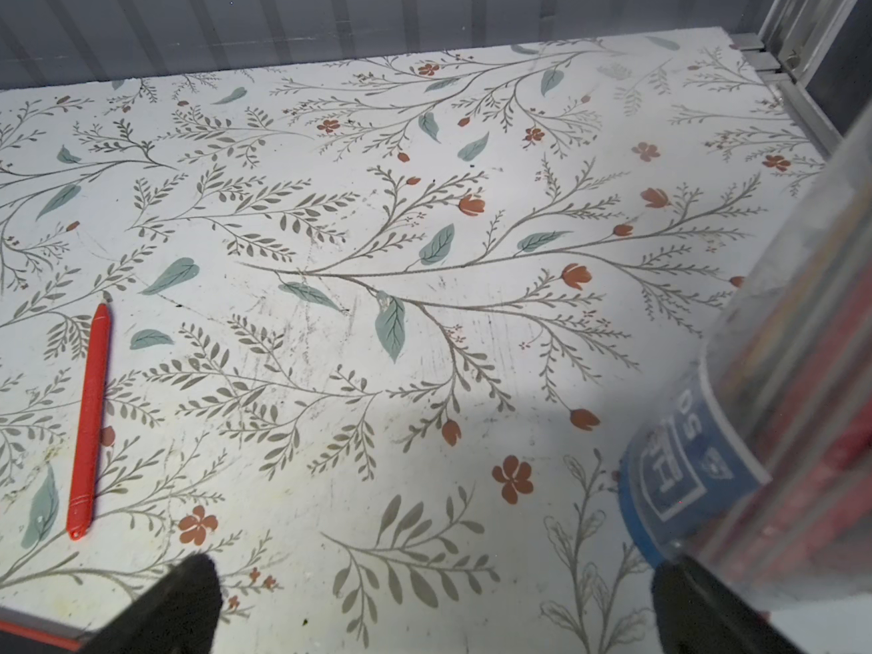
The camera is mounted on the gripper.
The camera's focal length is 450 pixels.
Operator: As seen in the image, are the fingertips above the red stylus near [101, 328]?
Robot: no
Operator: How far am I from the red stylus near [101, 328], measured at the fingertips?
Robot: 224 millimeters
